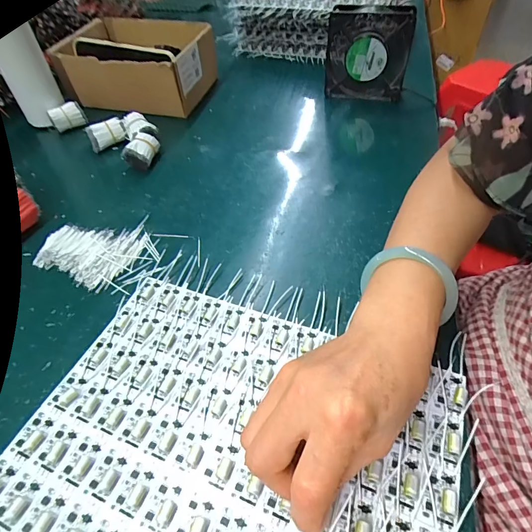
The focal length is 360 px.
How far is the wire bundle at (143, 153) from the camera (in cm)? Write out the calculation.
Endpoints: (151, 134), (132, 167)
True size: about 5.1 cm
Size in pixels = sqrt((151 - 132)^2 + (167 - 134)^2) = 38 px
Depth = focal length * true size / size in pixels = 360 * 5.1 / 38 = 48.3 cm
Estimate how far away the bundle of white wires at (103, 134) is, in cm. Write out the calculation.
Endpoints: (90, 140), (124, 127)
True size: about 5.2 cm
Size in pixels = sqrt((124 - 90)^2 + (140 - 127)^2) = 36 px
Depth = focal length * true size / size in pixels = 360 * 5.2 / 36 = 52.0 cm
